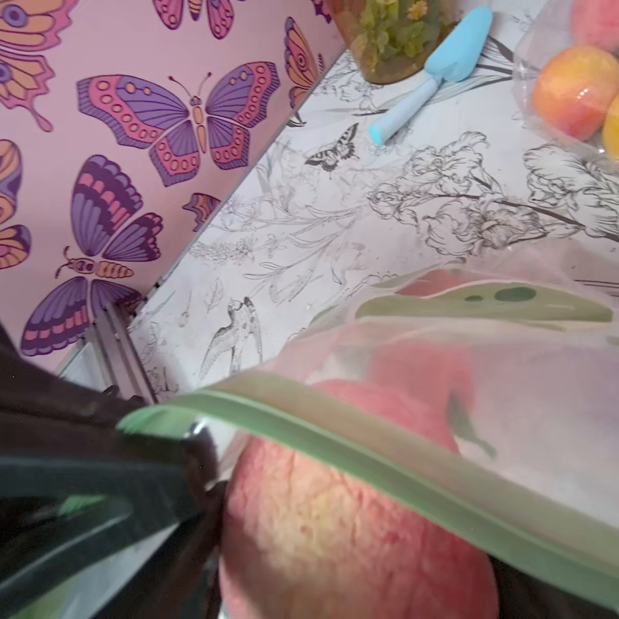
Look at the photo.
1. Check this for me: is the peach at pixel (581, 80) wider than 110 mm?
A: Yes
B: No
B
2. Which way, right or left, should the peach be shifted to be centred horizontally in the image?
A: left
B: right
A
